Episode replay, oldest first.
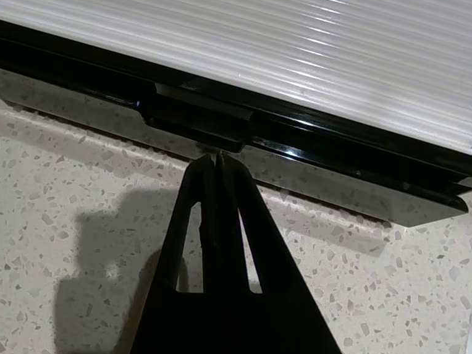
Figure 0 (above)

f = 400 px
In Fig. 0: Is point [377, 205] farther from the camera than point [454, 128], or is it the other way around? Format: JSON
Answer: {"answer": "point [377, 205]"}
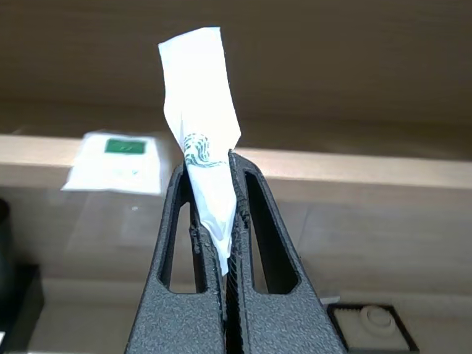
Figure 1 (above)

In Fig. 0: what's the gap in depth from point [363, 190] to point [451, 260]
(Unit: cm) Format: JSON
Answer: {"answer_cm": 4.3}
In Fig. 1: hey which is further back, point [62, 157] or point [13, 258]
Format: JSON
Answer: {"answer": "point [13, 258]"}
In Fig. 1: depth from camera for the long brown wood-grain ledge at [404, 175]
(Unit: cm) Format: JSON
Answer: {"answer_cm": 37.5}
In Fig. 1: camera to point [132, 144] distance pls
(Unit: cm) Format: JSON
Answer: {"answer_cm": 35.2}
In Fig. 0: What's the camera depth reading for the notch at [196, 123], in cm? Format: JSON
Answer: {"answer_cm": 16.7}
